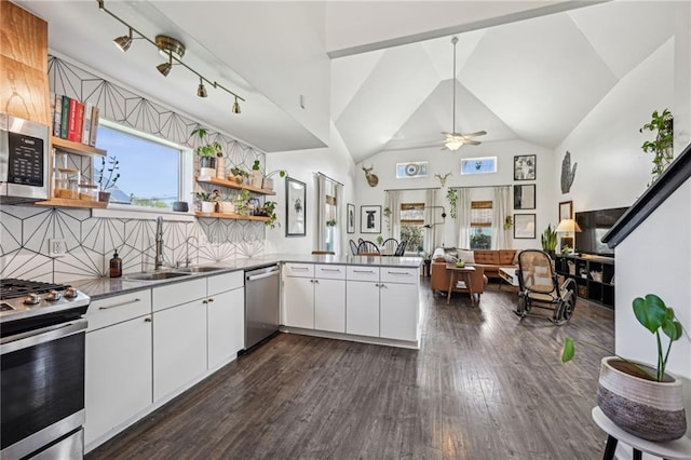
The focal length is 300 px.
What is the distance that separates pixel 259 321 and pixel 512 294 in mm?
5138

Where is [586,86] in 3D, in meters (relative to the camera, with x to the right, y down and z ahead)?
(4.21, -2.50, 5.29)

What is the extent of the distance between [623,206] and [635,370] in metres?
4.85

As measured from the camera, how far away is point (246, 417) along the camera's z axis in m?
2.01

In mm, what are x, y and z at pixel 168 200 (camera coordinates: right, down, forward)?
(-1687, -284, 2893)

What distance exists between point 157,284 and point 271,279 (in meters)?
1.42

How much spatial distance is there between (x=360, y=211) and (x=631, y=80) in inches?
259

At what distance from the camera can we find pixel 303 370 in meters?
2.66

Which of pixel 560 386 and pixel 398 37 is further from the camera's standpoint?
pixel 398 37

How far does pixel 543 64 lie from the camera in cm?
502

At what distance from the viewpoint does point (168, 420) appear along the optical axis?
196 centimetres

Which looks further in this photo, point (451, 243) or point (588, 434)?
point (451, 243)

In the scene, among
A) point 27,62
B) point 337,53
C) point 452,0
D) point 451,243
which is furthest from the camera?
point 451,243

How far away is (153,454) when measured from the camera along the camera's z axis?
167 centimetres

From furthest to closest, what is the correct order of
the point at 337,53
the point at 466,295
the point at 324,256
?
1. the point at 466,295
2. the point at 324,256
3. the point at 337,53

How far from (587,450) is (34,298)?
2856mm

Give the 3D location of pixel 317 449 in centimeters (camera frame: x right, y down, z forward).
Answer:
(-16, 125, 172)

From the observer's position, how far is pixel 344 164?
820 centimetres

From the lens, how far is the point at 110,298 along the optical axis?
1.72 meters

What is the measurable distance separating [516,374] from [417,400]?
41.1 inches

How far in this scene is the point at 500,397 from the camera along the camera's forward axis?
7.38 feet

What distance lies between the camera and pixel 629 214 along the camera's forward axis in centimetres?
144

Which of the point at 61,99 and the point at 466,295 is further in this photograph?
the point at 466,295
